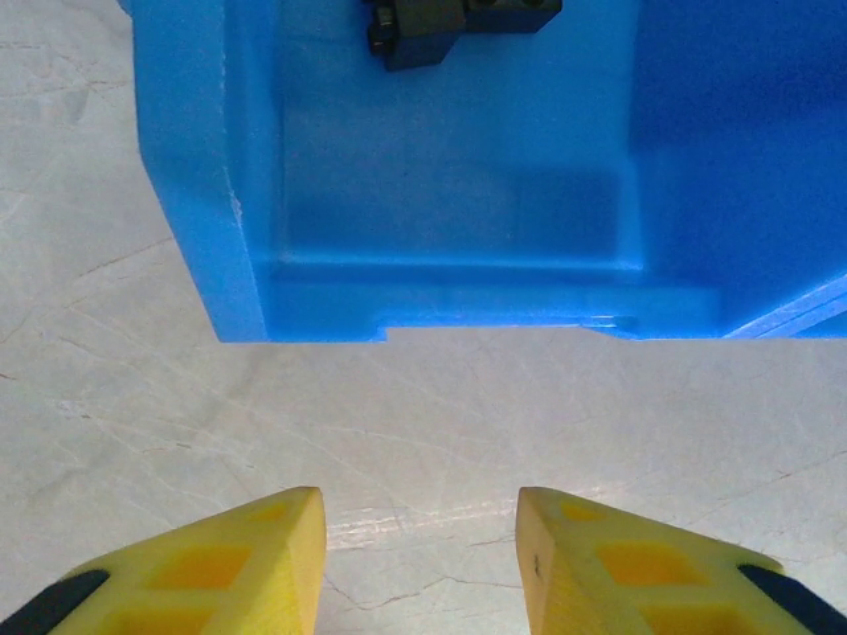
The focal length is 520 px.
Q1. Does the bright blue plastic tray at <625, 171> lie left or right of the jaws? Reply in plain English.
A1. The lateral correction needed for the bright blue plastic tray at <625, 171> is to the right.

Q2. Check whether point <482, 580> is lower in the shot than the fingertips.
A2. Yes.

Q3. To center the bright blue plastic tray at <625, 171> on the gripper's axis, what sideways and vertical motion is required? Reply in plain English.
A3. The sideways and vertical offset from the gripper's axis to the bright blue plastic tray at <625, 171> is 79 mm to the right and 37 mm up.

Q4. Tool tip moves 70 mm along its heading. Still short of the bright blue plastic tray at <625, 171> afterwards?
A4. yes

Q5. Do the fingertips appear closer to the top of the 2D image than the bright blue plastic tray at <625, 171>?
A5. No.

